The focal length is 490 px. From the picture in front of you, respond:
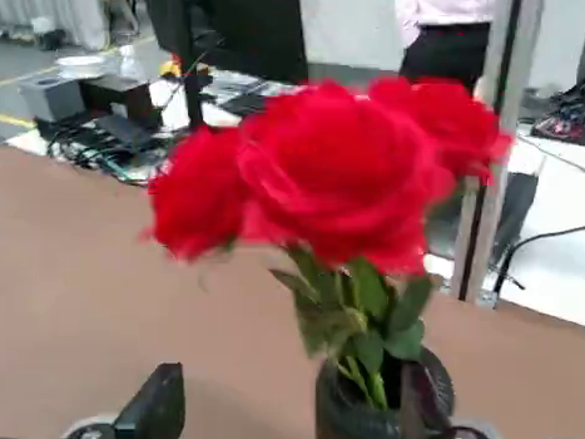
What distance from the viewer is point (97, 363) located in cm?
60.7

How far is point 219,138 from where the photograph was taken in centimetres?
23.5

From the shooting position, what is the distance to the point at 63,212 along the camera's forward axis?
915 mm

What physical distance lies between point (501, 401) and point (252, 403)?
276 mm

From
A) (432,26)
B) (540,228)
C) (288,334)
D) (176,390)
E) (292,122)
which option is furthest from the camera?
(432,26)

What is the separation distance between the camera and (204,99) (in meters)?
1.39

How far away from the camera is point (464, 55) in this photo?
1604 millimetres

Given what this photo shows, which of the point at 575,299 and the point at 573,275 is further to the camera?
the point at 573,275

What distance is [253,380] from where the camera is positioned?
1.867ft

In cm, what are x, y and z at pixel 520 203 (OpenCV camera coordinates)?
(37.6, -2.6, 78.1)

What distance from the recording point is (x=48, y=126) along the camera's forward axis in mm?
1213

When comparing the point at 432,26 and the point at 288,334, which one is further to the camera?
the point at 432,26

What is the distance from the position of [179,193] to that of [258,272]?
514mm

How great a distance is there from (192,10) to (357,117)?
3.347 ft

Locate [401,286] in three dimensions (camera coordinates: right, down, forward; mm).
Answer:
(58, 36, 256)

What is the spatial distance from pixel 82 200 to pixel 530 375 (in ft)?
2.69

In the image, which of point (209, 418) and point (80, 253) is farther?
point (80, 253)

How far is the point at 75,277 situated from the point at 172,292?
161mm

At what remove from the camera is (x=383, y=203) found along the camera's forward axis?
0.645ft

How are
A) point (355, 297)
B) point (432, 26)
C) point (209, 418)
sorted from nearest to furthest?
point (355, 297)
point (209, 418)
point (432, 26)

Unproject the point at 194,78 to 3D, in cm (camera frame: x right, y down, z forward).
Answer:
(-22.1, -32.0, 111.9)

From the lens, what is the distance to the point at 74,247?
32.24 inches

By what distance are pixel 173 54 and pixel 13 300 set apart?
0.72 m
